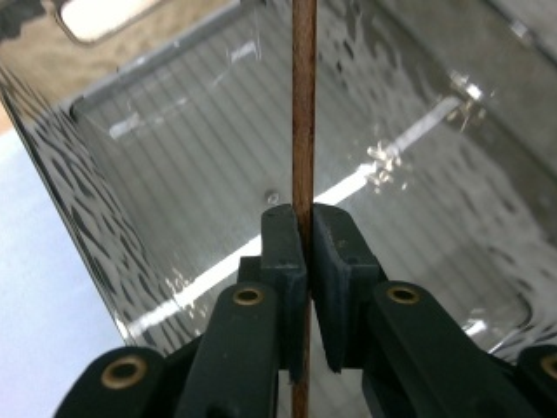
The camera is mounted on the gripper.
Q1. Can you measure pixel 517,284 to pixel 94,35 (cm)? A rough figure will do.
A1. 27

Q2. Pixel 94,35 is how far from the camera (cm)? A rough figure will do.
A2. 22

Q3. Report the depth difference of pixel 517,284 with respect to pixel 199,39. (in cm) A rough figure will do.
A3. -5

